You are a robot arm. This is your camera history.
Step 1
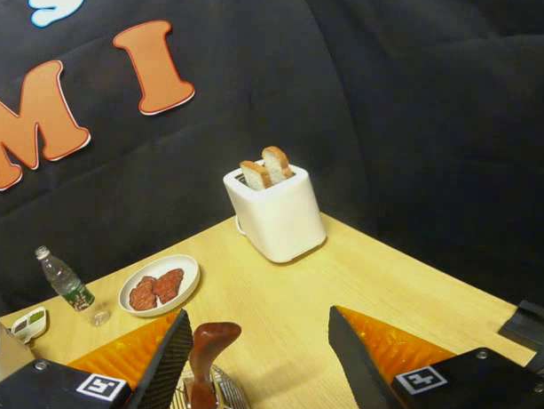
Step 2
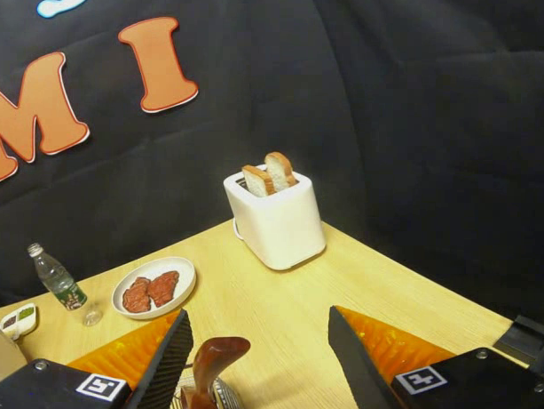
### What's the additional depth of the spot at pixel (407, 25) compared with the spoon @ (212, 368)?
358 mm.

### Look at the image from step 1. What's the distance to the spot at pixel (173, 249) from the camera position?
709 mm.

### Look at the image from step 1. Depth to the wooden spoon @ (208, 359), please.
186 mm.

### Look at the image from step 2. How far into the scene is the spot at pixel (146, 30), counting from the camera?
578 mm.

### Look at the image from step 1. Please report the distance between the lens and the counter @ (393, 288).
362 mm.

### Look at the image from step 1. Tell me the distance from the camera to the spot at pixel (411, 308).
318 mm.

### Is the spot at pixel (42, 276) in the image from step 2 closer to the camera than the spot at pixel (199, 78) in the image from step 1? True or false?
True.

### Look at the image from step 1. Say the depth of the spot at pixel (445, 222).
706 mm.

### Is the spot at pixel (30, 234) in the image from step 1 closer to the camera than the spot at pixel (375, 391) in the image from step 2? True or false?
False.

